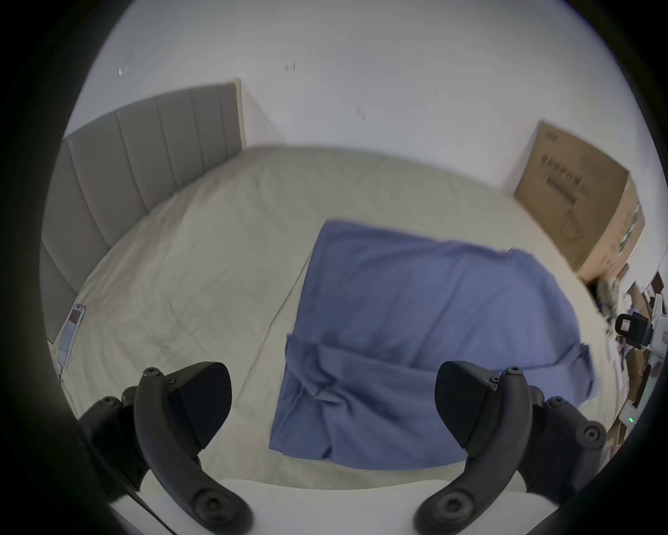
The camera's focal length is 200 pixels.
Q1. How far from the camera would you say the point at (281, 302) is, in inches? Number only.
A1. 9.9

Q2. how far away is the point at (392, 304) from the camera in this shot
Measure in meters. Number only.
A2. 0.259

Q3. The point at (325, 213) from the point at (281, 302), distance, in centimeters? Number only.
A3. 22.2

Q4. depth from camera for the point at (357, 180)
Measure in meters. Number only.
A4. 0.539

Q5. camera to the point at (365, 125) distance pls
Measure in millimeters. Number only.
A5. 755

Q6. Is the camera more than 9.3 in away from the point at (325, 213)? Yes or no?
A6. yes

